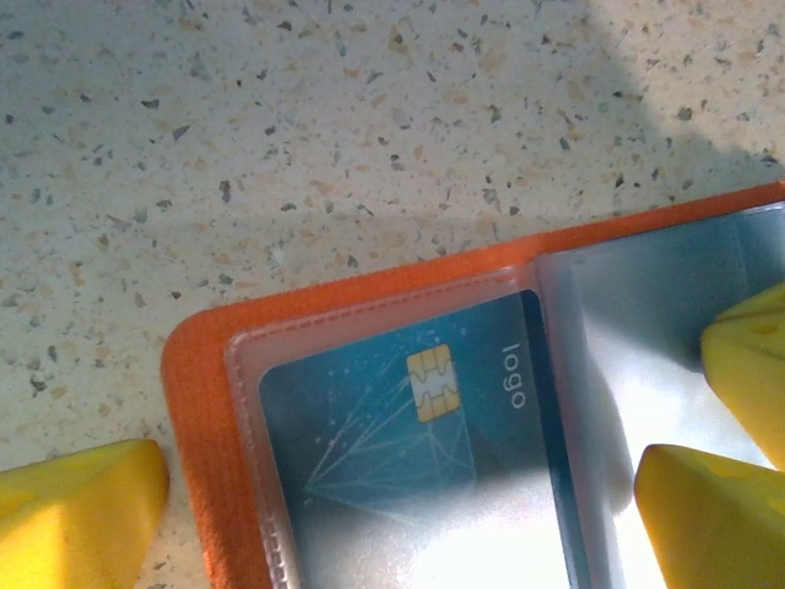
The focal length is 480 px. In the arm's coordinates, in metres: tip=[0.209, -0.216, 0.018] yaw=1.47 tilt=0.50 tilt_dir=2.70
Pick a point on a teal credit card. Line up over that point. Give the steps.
Teal credit card: pixel (405, 417)
Spot straight below the gripper: (398, 469)
Gap right in the picture: about 0.001 m
Gap up in the picture: about 0.010 m
Picture right, in the arm's axes = (cos(yaw), sin(yaw)) = (cos(1.47), sin(1.47)) = (0.101, 0.995)
Picture up, in the arm's axes = (-sin(yaw), cos(yaw)) = (-0.995, 0.101)
Move = gap right * picture right + gap up * picture up = 0.001 * (0.101, 0.995) + 0.010 * (-0.995, 0.101) = (-0.010, 0.002) m
New position = tip + move = (0.209, -0.216) + (-0.010, 0.002) = (0.199, -0.214) m
Distance to move = sqrt((-0.010)^2 + 0.002^2) = 0.010 m
Lined up before the move (within 0.02 m)? 0.010 < 0.02, so yes
